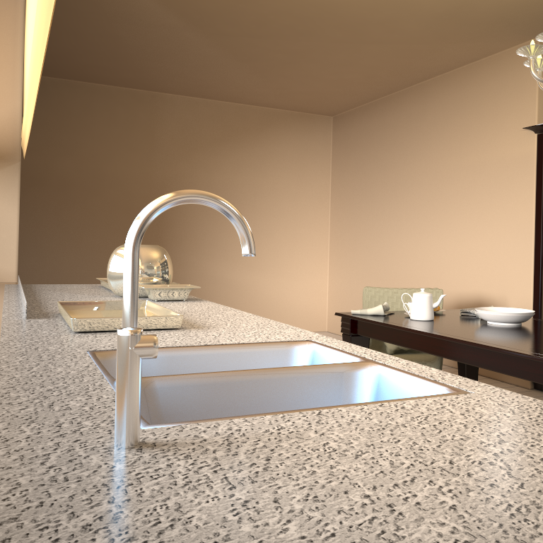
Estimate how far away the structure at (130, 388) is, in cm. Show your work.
Edge pixels: (138, 328), (132, 447)
Actual size ≈ 11.6 cm
Size in the image = √((138 - 132)² + (447 - 328)²) = 119 px
Focal length ≈ 630 px
Depth = focal length × actual size / size in the image = 630 × 11.6 / 119 = 61.4 cm
